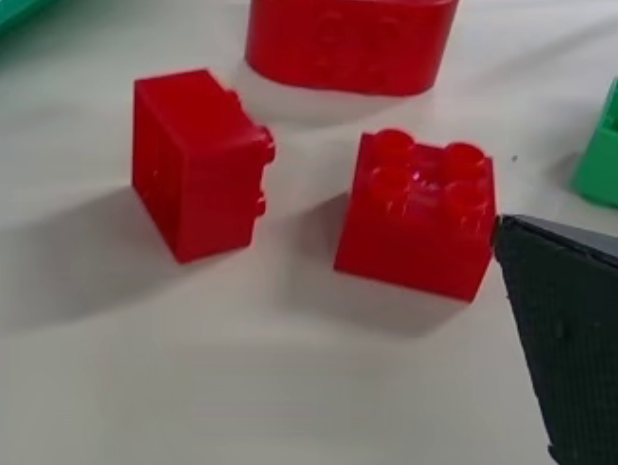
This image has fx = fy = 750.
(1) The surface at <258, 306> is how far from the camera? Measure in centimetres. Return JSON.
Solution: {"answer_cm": 16.4}
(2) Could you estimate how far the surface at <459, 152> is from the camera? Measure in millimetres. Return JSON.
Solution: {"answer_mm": 176}
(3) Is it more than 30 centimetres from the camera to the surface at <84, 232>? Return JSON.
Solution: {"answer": false}
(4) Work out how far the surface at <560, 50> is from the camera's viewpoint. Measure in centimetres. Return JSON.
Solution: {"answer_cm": 27.3}
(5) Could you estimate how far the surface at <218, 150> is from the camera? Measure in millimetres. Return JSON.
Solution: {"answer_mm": 155}
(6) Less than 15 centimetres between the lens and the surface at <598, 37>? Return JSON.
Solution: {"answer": false}
